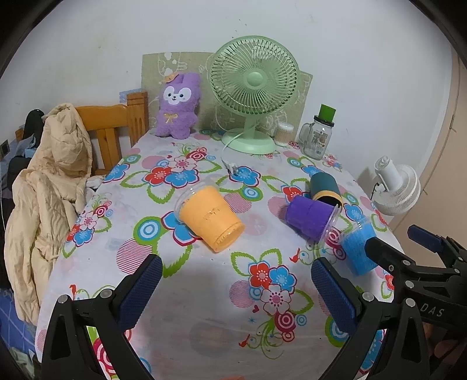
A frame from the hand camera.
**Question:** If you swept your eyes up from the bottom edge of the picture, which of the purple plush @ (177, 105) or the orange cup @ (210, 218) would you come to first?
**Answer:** The orange cup

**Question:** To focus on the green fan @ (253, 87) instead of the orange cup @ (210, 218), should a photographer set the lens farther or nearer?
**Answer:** Farther

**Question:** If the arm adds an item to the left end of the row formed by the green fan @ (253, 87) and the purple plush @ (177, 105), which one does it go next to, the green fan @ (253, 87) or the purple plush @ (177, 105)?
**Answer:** The purple plush

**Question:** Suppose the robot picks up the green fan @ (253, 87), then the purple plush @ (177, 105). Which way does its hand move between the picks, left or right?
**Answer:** Left

